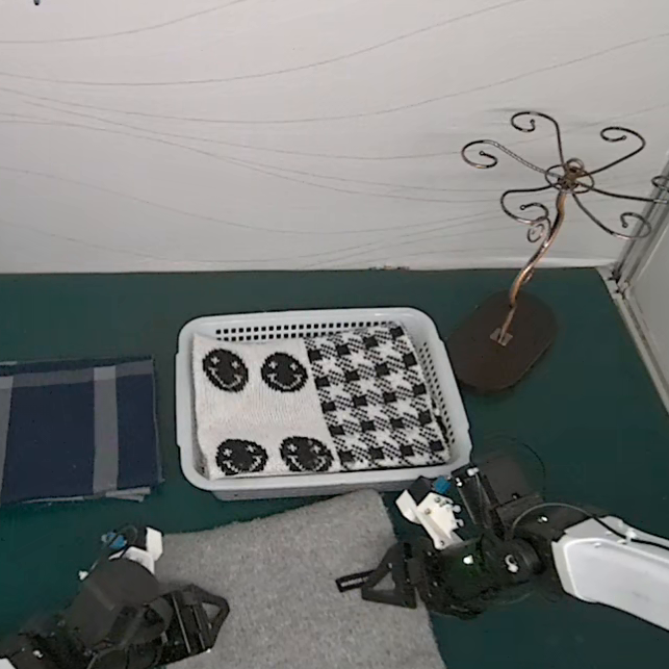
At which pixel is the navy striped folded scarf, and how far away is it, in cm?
(6, 432), 101.3 cm
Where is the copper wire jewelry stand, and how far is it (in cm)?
(502, 341), 112.4 cm
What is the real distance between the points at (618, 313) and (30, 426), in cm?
91.1
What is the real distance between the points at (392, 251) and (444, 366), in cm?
30.5
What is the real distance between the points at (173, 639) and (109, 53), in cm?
70.3
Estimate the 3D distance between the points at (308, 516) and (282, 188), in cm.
50.0
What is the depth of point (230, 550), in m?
0.883
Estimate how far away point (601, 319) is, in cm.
119.0
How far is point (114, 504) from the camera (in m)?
0.971
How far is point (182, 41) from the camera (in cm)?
96.6
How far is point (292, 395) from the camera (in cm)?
97.9
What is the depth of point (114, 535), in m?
0.806
